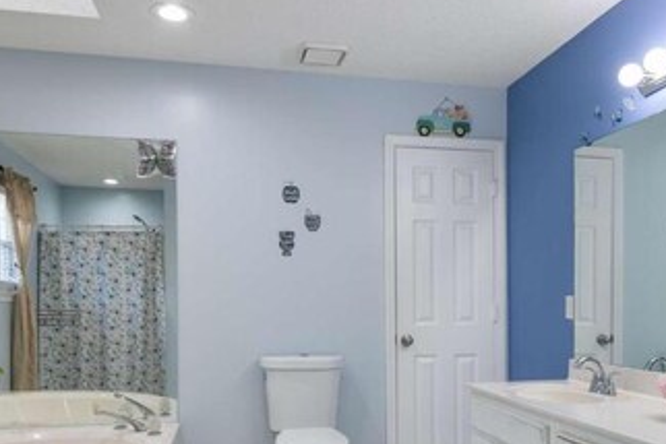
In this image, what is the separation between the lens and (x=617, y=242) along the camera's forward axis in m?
2.64

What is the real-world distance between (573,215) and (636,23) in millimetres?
879

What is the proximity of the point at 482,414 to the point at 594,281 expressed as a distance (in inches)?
30.9

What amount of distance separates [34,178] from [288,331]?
1.52 m

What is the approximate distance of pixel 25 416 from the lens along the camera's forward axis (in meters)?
3.24

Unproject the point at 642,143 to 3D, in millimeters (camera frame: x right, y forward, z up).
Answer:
(1276, 2539, 318)

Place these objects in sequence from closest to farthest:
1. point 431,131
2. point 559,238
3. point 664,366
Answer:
point 664,366
point 559,238
point 431,131

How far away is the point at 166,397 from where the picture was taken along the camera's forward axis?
11.0ft

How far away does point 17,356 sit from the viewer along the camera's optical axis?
129 inches

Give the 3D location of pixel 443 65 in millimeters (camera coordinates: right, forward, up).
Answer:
(607, 3441, 834)

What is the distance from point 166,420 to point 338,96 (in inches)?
78.4

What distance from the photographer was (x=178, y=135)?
3.48m

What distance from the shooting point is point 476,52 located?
3262 mm

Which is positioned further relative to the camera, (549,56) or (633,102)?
(549,56)

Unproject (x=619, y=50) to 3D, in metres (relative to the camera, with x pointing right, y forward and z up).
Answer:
(1.23, 2.69, 0.73)

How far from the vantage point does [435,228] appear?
365 cm

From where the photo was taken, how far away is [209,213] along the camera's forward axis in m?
3.47

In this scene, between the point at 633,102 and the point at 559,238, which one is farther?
the point at 559,238

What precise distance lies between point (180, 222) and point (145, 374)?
828 millimetres

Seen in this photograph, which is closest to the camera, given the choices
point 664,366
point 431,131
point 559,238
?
point 664,366

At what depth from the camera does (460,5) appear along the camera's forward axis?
2743 millimetres

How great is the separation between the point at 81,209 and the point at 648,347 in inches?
110
